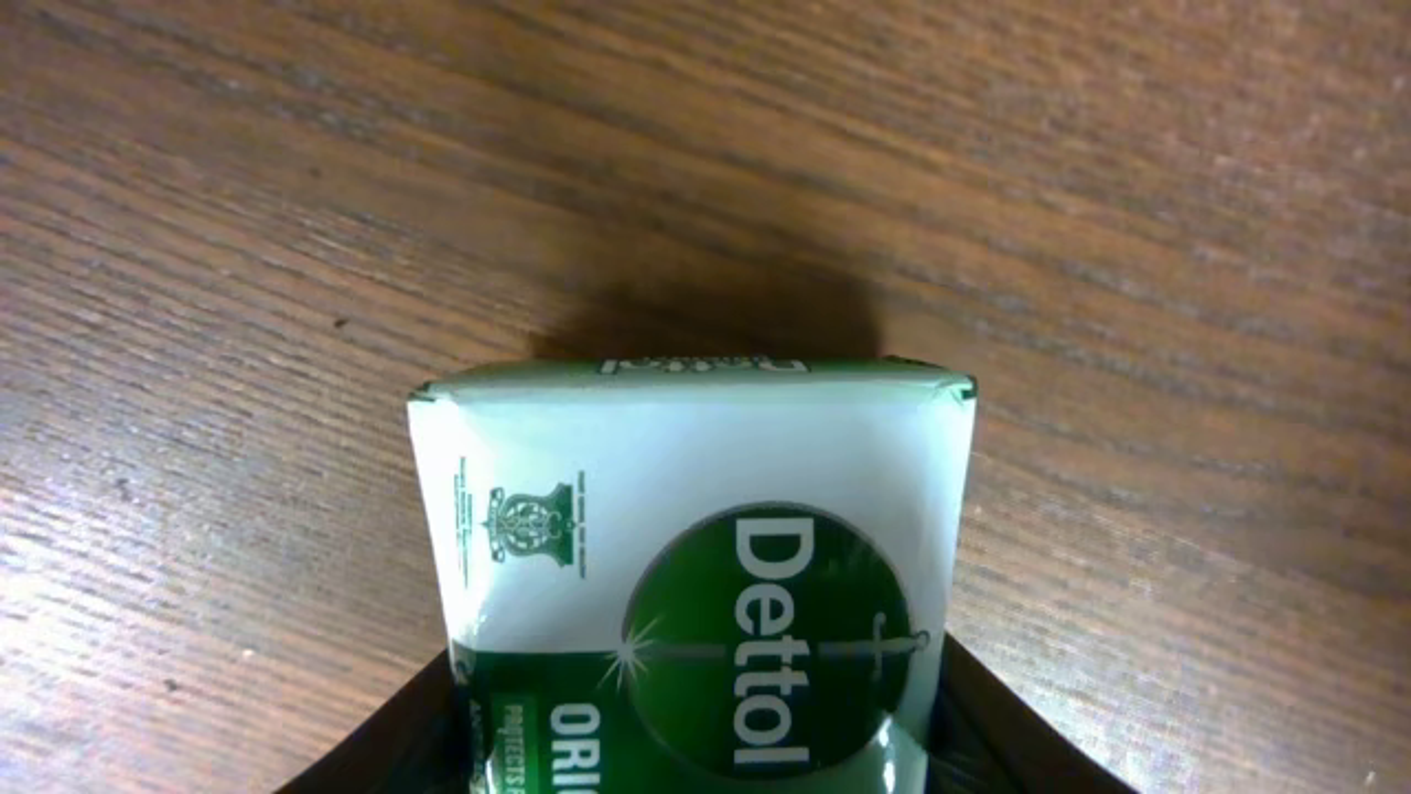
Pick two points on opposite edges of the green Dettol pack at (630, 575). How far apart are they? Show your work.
Actual size: about 4.9 cm
Edges: (439, 575), (951, 575)
Size in pixels = 951 - 439 = 512 px
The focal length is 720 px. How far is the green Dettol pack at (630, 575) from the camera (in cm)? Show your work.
Depth = focal length * actual size / size in pixels = 720 * 4.9 / 512 = 6.9 cm
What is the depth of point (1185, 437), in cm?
9.9
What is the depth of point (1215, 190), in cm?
9.5
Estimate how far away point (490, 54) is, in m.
0.091
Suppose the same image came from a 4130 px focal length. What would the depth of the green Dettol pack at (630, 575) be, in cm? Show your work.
Depth = focal length * actual size / size in pixels = 4130 * 4.9 / 512 = 39.5 cm
